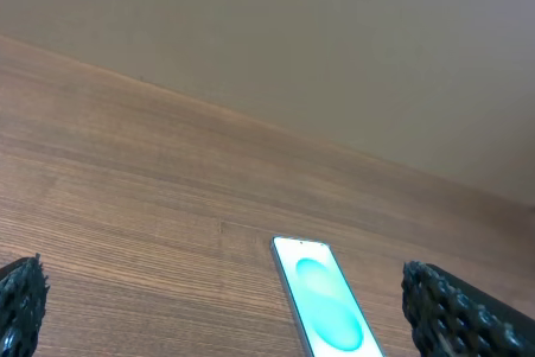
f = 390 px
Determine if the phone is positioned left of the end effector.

No

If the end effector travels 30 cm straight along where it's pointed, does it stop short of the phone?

No

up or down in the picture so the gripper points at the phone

down

